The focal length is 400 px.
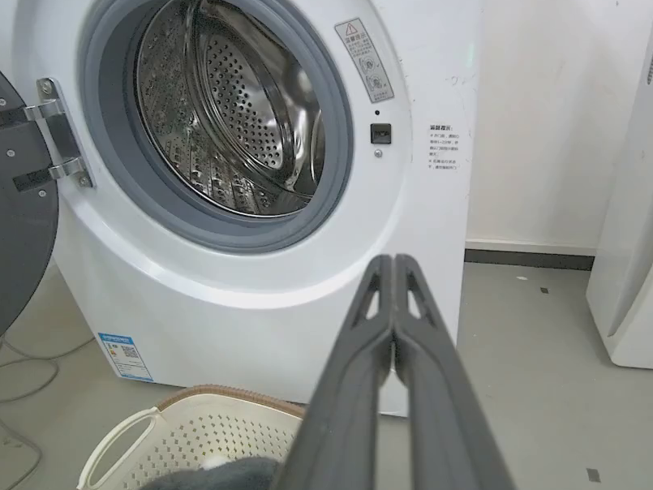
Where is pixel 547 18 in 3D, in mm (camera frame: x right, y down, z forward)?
(417, -434, 697)

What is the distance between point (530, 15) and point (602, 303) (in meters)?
0.576

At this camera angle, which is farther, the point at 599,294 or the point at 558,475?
the point at 599,294

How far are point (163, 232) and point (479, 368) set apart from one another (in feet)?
1.926

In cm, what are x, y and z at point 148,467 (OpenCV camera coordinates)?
(-22.8, 28.9, 54.9)

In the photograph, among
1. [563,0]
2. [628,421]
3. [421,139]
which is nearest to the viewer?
[421,139]

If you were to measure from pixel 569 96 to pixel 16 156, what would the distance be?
90.6 cm

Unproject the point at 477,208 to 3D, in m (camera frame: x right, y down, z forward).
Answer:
(0.367, -0.089, 0.931)

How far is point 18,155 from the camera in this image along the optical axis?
0.507 metres

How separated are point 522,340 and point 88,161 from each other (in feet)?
2.625

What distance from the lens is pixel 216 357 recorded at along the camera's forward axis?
0.672 m

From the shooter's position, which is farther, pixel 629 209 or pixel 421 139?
pixel 629 209

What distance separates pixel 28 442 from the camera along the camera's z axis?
731mm

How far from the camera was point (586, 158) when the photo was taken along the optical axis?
79.2 cm

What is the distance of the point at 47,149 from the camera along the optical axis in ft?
1.751

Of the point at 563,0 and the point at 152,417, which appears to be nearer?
the point at 152,417

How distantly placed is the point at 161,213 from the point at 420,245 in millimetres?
354

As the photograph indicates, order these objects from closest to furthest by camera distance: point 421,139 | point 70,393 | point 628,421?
point 421,139
point 628,421
point 70,393

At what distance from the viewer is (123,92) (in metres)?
0.547

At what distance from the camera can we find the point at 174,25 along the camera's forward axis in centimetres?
55.6

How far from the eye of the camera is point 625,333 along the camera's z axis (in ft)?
2.050

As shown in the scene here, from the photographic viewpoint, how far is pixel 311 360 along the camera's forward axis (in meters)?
0.613

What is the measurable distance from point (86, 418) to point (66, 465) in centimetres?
9.0
